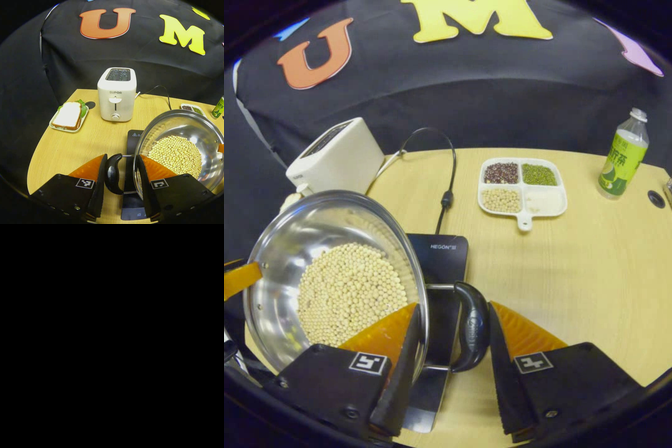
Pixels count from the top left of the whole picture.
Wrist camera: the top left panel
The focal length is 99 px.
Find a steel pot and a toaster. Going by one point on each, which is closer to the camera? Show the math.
Steel pot: pixel (201, 130), depth: about 21.6 cm
Toaster: pixel (117, 93), depth: about 26.0 cm
Comparison: 21.6 < 26.0
Answer: steel pot
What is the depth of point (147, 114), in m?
0.391
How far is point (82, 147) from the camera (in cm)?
25.7
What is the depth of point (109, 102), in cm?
28.2
